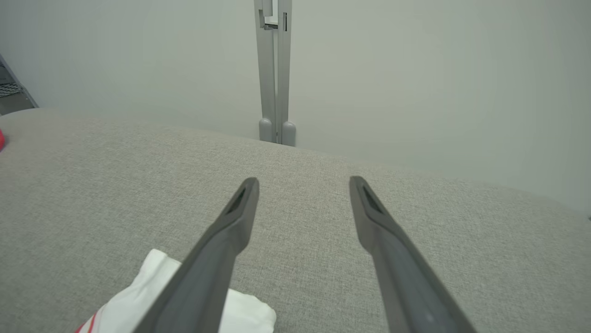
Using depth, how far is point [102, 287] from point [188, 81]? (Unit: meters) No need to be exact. 0.58m
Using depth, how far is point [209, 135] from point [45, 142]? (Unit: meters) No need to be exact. 0.24m
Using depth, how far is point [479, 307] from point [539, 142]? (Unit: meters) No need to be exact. 0.55m
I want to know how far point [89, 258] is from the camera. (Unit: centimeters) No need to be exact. 20cm
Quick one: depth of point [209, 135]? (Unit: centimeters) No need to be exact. 38cm
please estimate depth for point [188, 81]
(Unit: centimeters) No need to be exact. 63cm
